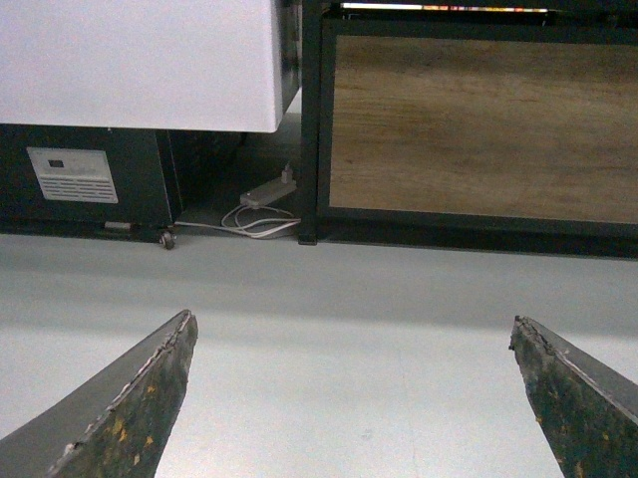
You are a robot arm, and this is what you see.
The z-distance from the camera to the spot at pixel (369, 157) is 938 mm.
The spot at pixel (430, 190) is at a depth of 973 mm.
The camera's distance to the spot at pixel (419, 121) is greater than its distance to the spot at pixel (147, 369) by 811 mm.
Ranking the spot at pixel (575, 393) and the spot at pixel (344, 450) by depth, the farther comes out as the spot at pixel (344, 450).
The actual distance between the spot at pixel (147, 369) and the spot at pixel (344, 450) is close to 653 mm.
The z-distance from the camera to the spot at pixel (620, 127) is 866 mm.
